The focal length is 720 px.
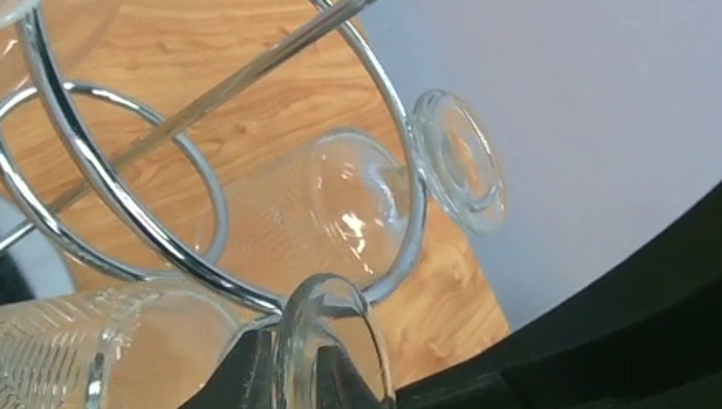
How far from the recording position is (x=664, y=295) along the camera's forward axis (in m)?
0.160

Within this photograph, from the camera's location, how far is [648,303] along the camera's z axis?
16.2 centimetres

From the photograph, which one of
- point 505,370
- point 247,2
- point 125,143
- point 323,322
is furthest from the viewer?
point 247,2

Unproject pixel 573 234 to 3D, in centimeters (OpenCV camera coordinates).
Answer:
(22.6, 3.4, 79.1)

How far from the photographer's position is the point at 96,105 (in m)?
0.446

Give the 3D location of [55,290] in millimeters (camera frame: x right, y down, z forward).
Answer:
(-160, 45, 360)

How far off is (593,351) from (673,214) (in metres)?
0.625

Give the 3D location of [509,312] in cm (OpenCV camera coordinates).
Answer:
(17.0, 12.7, 84.3)

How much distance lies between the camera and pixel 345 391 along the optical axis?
0.107m

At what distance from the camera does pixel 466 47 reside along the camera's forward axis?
31.29 inches

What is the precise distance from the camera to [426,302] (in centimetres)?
66.9

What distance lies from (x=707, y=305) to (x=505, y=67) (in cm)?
65.0

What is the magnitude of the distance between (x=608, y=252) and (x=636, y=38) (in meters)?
0.216

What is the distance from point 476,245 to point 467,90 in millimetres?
178

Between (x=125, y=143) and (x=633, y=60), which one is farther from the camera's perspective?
(x=633, y=60)

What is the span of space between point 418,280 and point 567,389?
1.634ft

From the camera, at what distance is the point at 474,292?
2.465ft

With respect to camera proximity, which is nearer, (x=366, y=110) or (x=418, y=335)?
(x=418, y=335)

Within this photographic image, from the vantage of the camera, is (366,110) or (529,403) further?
(366,110)

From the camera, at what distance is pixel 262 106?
22.98 inches

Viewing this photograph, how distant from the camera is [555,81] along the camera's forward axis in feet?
2.503

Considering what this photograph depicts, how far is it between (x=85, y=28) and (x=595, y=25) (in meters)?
0.491

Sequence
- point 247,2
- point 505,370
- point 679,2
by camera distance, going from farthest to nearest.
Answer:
point 679,2
point 247,2
point 505,370
